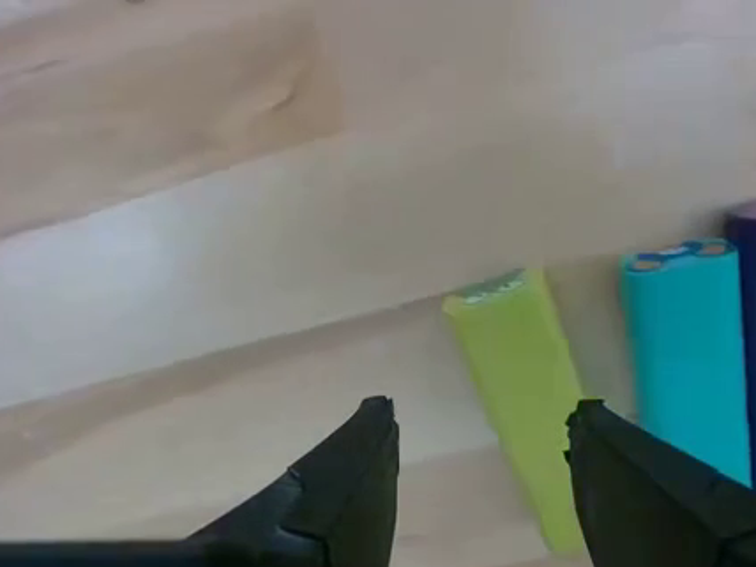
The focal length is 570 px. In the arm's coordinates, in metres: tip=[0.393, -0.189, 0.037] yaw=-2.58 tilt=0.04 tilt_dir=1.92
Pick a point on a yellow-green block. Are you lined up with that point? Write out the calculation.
Yellow-green block: pixel (504, 311)
Where the gripper would land: (475, 351)
Error right in the picture ≈ 0.007 m
Error up in the picture ≈ 0.011 m
Picture right, in the arm's axes = (cos(yaw), sin(yaw)) = (cos(-2.58), sin(-2.58)) = (-0.846, -0.533)
Picture up, in the arm's axes = (-sin(yaw), cos(yaw)) = (0.533, -0.846)
Move = error right × picture right + error up × picture up = 0.007 × (-0.846, -0.533) + 0.011 × (0.533, -0.846) = (0.000, -0.013) m
Goal = tip + move = (0.393, -0.189) + (0.000, -0.013) = (0.393, -0.202) m
Length of the move = √(0.000² + (-0.013)²) = 0.013 m
Lined up (within 0.02 m)? 0.013 < 0.02, so yes
